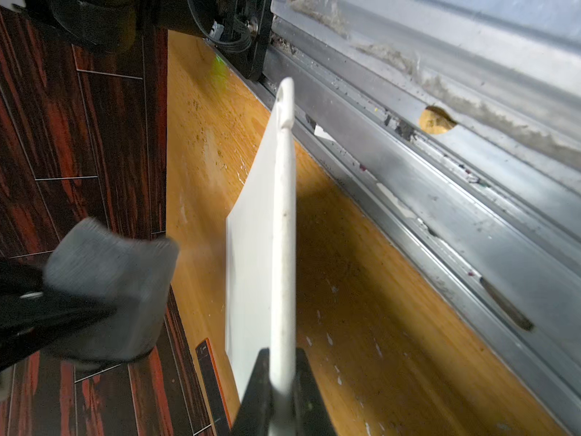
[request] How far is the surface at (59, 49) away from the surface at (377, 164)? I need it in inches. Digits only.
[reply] 23.3
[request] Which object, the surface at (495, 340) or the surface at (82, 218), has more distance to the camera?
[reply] surface at (82, 218)
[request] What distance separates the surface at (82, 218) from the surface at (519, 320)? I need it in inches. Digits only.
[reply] 33.5
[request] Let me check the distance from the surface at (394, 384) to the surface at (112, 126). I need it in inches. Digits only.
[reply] 26.4
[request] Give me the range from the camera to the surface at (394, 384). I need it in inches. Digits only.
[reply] 5.9
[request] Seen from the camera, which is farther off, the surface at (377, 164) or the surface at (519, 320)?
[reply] surface at (377, 164)
